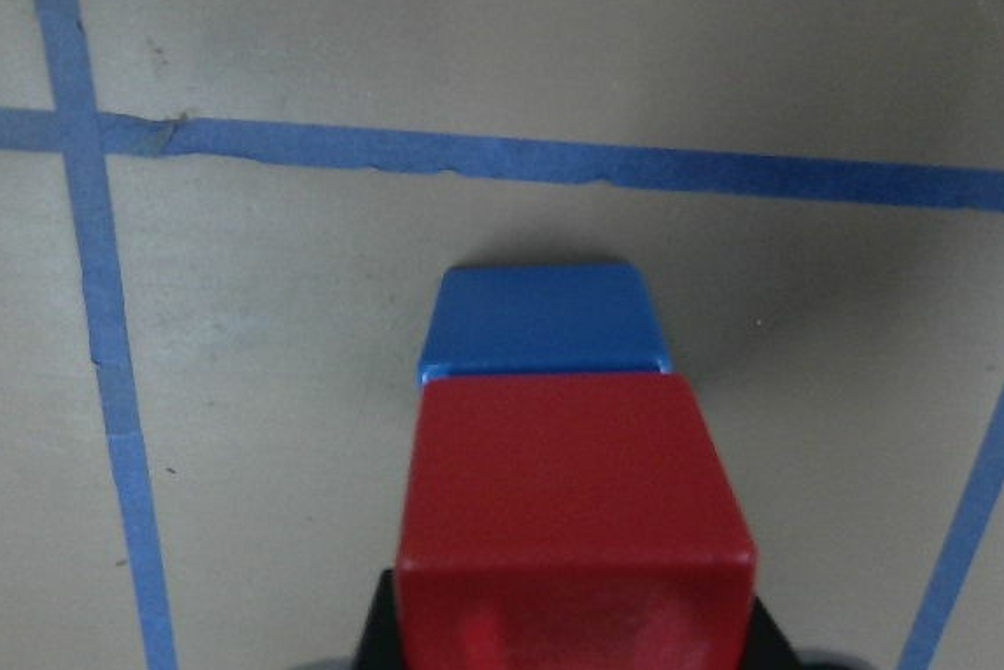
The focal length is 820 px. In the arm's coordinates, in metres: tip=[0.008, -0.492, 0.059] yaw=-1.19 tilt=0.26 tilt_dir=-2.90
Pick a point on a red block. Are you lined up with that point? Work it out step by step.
Red block: at (577, 556)
Going straight down, the gripper lands at: (549, 436)
Offset right in the image ≈ 0.001 m
Offset up in the image ≈ 0.040 m, after correcting for the viewing angle (in raw pixels, the point is below the landing spot)
Image right, in the arm's axes = (cos(yaw), sin(yaw)) = (cos(-1.19), sin(-1.19)) = (0.372, -0.928)
Image up, in the arm's axes = (-sin(yaw), cos(yaw)) = (0.928, 0.372)
Move = offset right × image right + offset up × image up = 0.001 × (0.372, -0.928) + 0.040 × (0.928, 0.372) = (0.037, 0.014) m
Target = tip + move = (0.008, -0.492) + (0.037, 0.014) = (0.045, -0.478) m
Distance to move = √(0.037² + 0.014²) = 0.040 m
Lined up (within 0.02 m)? 0.040 ≥ 0.02, so no
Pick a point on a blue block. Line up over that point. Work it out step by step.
Blue block: at (503, 320)
Going straight down, the gripper lands at: (549, 436)
Offset right in the image ≈ -0.011 m
Offset up in the image ≈ 0.048 m
Image right, in the arm's axes = (cos(yaw), sin(yaw)) = (cos(-1.19), sin(-1.19)) = (0.372, -0.928)
Image up, in the arm's axes = (-sin(yaw), cos(yaw)) = (0.928, 0.372)
Move = offset right × image right + offset up × image up = -0.011 × (0.372, -0.928) + 0.048 × (0.928, 0.372) = (0.040, 0.028) m
Target = tip + move = (0.008, -0.492) + (0.040, 0.028) = (0.048, -0.464) m
Distance to move = √(0.040² + 0.028²) = 0.049 m
Already lined up (within 0.02 m)? 0.049 ≥ 0.02, so no
